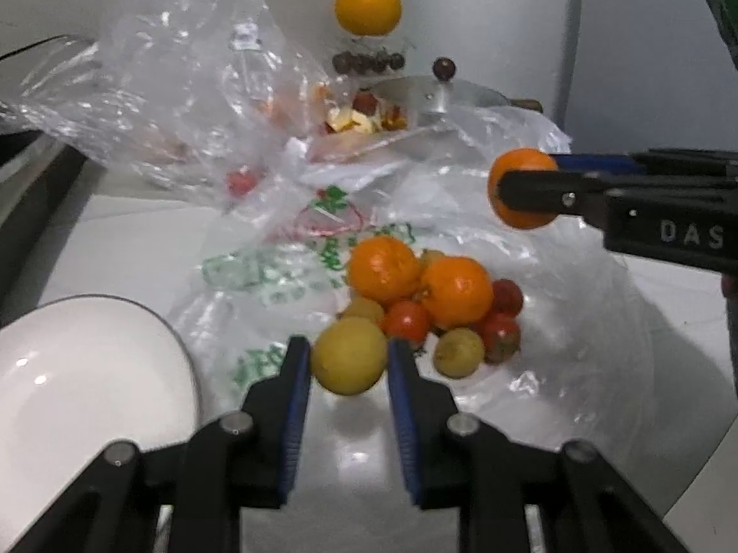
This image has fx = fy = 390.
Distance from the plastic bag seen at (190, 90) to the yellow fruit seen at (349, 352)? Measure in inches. 11.4in
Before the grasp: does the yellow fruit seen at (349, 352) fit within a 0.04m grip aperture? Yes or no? yes
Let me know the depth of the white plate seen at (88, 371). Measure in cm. 18.7cm
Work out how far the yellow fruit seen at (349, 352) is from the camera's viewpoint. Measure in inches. 4.4in
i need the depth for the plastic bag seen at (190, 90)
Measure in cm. 30.1cm
